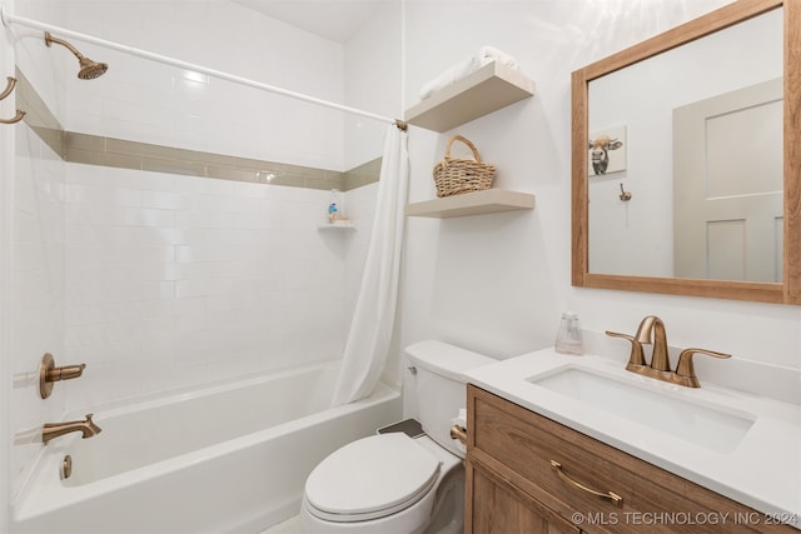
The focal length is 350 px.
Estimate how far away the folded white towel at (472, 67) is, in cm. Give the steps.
Edges: (419, 94), (517, 62)
True span ≈ 37.1 cm
Span in pixels = √((517 − 419)² + (94 − 62)²) = 103 px
Depth = focal length × true span / span in pixels = 350 × 37.1 / 103 = 126.1 cm
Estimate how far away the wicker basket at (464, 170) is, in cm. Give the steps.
Edges: (433, 169), (496, 169)
True span ≈ 24.4 cm
Span in pixels = 496 − 433 = 63 px
Depth = focal length × true span / span in pixels = 350 × 24.4 / 63 = 135.6 cm
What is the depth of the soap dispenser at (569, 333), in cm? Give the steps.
Edges: (569, 311), (569, 354)
True span ≈ 13.6 cm
Span in pixels = 354 − 311 = 43 px
Depth = focal length × true span / span in pixels = 350 × 13.6 / 43 = 110.7 cm
